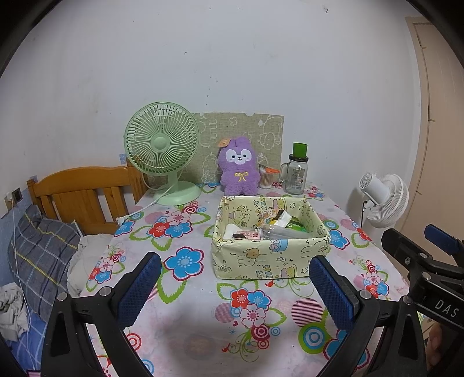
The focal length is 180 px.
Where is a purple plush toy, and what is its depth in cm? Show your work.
Pixel: (239, 166)
Endpoints: (221, 169), (257, 165)
Size in pixels = √((257 − 221)² + (169 − 165)²) = 36 px
True size ≈ 12.7 cm
Depth = focal length × true size / size in pixels = 180 × 12.7 / 36 = 63.5 cm
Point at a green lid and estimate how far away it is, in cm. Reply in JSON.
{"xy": [300, 150], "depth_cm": 56.4}
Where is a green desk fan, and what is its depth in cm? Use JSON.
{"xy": [162, 146], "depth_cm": 42.1}
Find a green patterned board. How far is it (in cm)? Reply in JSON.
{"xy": [270, 131], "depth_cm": 65.0}
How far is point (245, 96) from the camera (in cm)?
57.8
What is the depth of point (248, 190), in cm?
60.1
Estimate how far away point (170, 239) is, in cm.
39.4
